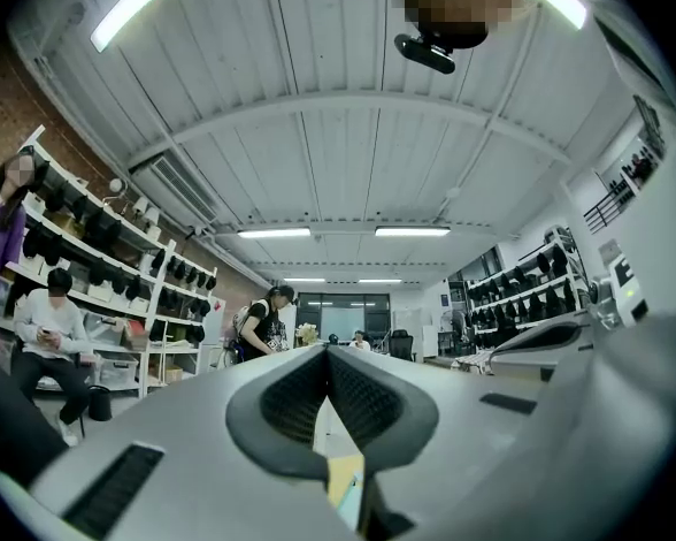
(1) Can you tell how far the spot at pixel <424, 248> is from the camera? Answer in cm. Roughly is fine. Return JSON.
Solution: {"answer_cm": 378}
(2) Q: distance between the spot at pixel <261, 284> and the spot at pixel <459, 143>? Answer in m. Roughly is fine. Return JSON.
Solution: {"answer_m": 5.50}
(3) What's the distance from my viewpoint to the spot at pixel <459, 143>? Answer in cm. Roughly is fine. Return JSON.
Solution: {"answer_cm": 146}
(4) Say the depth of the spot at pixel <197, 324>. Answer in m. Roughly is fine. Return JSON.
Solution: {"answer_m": 2.18}
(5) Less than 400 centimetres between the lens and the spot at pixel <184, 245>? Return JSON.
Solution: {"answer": true}
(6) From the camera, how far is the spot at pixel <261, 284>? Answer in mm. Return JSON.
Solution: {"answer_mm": 5078}
